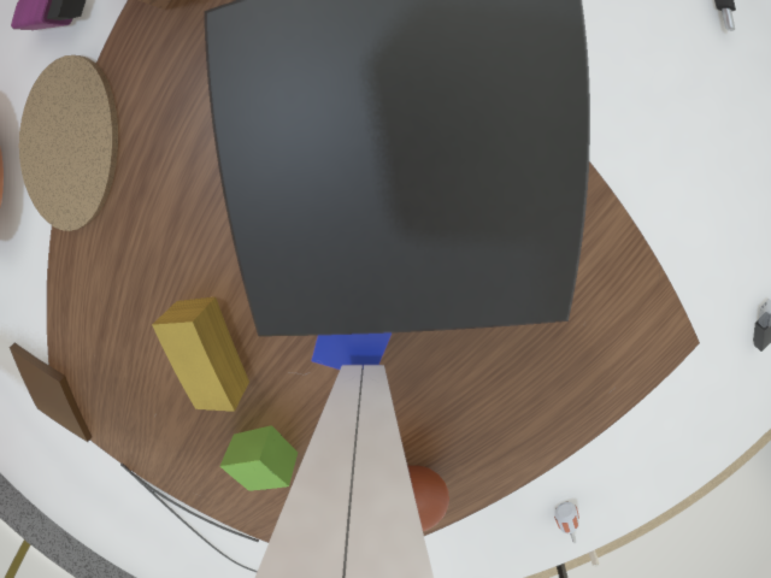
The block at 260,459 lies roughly eighty-five millimetres from the fingertips.
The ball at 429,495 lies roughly eighty-eight millimetres from the fingertips.
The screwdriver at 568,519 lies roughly two hundred twenty-four millimetres from the fingertips.
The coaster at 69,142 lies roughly one hundred sixty-seven millimetres from the fingertips.
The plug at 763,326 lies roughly two hundred fifty-nine millimetres from the fingertips.
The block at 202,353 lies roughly sixty-six millimetres from the fingertips.
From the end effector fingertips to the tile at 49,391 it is two hundred seventy-eight millimetres.
